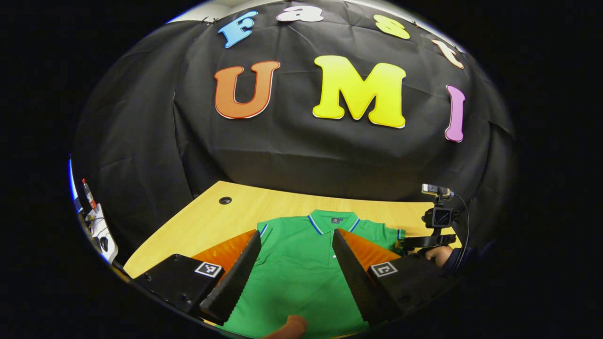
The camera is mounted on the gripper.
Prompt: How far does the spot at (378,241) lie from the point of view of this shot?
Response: It's about 0.361 metres away.

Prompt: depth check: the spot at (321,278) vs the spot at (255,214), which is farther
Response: My answer is the spot at (255,214).

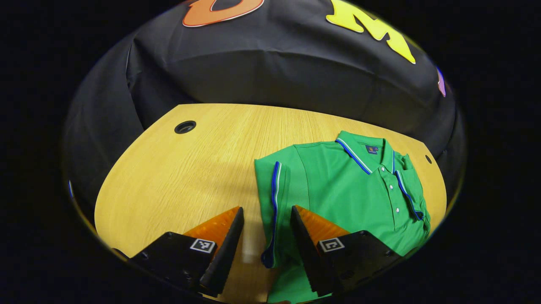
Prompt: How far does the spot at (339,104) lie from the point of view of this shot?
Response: It's about 0.320 metres away.

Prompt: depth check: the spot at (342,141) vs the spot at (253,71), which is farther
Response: My answer is the spot at (253,71).

